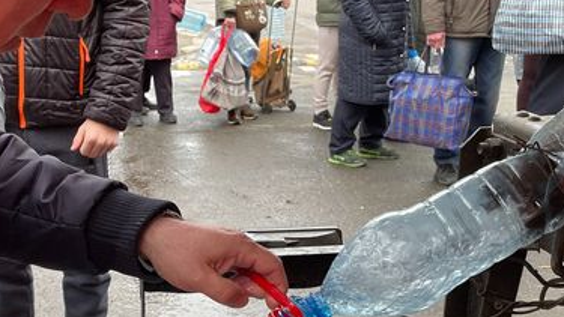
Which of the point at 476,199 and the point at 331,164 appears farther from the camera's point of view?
the point at 331,164

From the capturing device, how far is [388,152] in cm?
743

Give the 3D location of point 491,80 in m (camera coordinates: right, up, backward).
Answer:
(1.60, 0.60, -6.84)

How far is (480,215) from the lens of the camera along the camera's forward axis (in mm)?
1909

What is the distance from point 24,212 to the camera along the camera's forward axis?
1.77 metres

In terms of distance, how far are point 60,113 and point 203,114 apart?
5.71 metres

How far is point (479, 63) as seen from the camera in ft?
22.3

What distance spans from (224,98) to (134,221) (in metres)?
6.50

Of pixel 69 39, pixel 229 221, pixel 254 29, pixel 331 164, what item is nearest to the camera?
pixel 69 39

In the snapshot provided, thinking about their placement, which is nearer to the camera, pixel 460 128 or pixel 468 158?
pixel 468 158

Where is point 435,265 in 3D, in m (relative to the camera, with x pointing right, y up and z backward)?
(0.33, -0.23, -1.90)

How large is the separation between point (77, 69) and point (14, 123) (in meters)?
0.33

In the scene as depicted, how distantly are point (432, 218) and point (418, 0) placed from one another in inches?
248

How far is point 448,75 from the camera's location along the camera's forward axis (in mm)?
6650

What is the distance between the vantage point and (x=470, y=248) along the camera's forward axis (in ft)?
6.34

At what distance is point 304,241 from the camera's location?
2.34 meters

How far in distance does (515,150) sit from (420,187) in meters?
4.31

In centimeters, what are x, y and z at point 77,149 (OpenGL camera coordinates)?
(-78, 3, -327)

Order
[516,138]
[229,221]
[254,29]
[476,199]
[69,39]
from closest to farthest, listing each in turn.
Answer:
[476,199] < [516,138] < [69,39] < [229,221] < [254,29]

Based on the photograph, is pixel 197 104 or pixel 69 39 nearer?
pixel 69 39

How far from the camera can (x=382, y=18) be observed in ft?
21.9

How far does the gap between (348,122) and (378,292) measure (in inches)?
210

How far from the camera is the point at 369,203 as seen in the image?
617 cm
